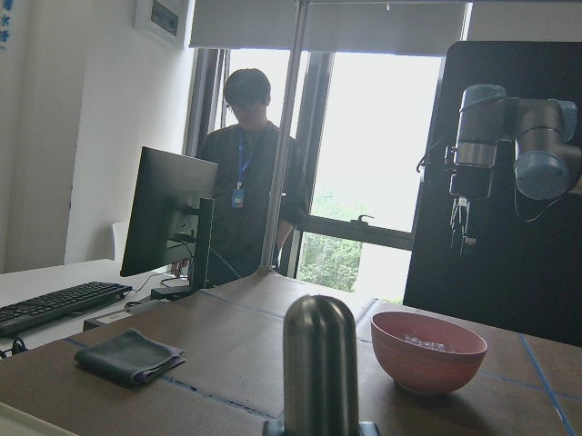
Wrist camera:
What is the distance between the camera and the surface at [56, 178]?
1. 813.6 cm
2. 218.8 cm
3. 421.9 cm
2.
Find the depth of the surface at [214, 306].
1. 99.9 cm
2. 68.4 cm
1.
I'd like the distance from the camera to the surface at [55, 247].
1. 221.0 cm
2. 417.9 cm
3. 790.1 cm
1.
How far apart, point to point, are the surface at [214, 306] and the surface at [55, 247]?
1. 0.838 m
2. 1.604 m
2.
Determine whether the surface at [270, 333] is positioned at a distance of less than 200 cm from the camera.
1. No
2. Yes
2.
